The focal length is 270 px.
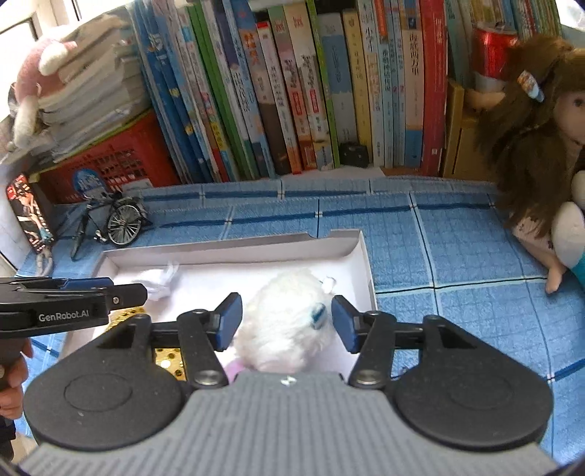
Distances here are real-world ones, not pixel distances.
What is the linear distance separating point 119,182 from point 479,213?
503 millimetres

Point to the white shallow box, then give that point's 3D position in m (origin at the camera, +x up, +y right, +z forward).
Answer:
[361, 264], at (-0.025, 0.060, 0.222)

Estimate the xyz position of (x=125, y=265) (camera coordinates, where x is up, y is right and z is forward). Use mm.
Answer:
(-39, -202, 290)

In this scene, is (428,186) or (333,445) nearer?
(333,445)

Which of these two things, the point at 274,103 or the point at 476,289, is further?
the point at 274,103

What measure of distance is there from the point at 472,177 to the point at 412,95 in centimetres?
13.2

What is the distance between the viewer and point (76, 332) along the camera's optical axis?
214 millimetres

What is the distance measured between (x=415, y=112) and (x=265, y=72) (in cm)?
19.0

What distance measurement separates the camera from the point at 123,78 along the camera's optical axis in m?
0.24

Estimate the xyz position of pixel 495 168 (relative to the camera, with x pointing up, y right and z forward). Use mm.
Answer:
(71, 223, 227)

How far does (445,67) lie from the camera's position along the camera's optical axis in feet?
0.70

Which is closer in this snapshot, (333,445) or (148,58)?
(333,445)

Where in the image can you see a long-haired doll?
(540, 146)

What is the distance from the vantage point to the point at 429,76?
243 millimetres

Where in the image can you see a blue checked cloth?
(456, 256)

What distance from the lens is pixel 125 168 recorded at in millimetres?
345

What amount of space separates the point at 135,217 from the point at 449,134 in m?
0.43

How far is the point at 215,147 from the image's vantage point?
1.110 feet

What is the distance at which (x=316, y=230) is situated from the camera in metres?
0.29

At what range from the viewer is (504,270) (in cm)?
20.7
